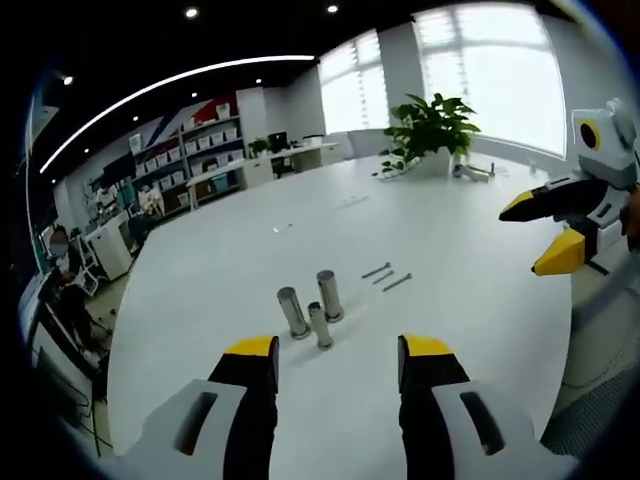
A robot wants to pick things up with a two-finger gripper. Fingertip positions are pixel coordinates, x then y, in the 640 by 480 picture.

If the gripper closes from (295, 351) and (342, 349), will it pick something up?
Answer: No

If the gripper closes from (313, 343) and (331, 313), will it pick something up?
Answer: Yes

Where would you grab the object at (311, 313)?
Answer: [[303, 328], [336, 324]]

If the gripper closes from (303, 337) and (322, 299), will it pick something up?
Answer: No

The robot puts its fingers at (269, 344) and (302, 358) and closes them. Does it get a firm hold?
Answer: No

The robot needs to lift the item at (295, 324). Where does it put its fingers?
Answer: [[281, 331], [303, 295]]

